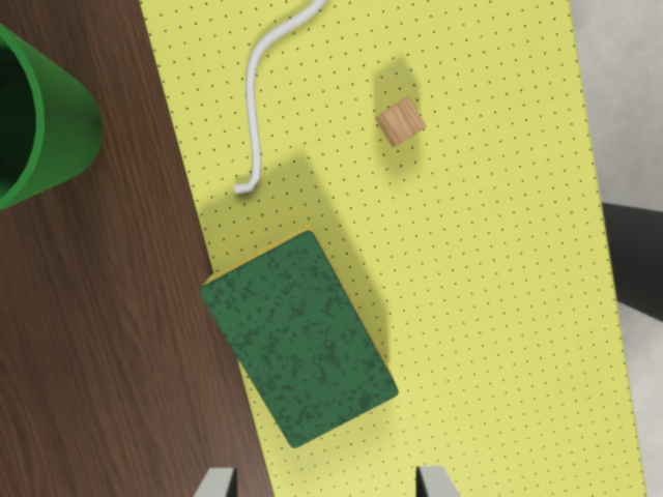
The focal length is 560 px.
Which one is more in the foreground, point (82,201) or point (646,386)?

point (82,201)

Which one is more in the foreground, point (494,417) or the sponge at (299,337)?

sponge at (299,337)

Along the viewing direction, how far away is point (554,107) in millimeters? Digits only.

317

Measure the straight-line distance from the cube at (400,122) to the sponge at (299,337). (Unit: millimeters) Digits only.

125

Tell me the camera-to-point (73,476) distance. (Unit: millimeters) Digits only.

337

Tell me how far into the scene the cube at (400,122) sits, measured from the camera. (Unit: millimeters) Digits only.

295

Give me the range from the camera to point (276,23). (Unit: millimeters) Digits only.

303

